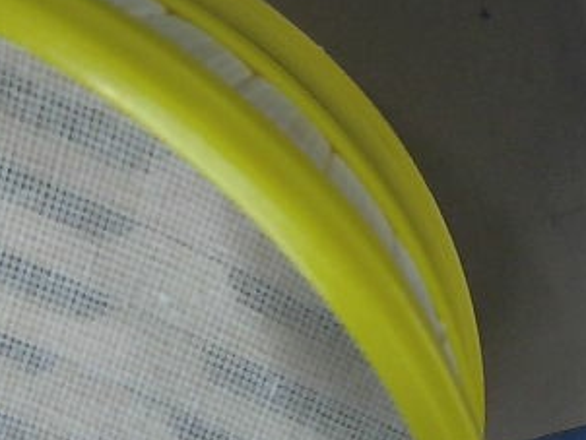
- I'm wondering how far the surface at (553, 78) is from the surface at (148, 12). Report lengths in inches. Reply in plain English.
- Around 6.0 in.
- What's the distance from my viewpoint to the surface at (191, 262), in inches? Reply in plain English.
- 5.7 in from the camera.
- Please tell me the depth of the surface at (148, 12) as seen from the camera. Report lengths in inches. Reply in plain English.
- Somewhere near 4.5 in.
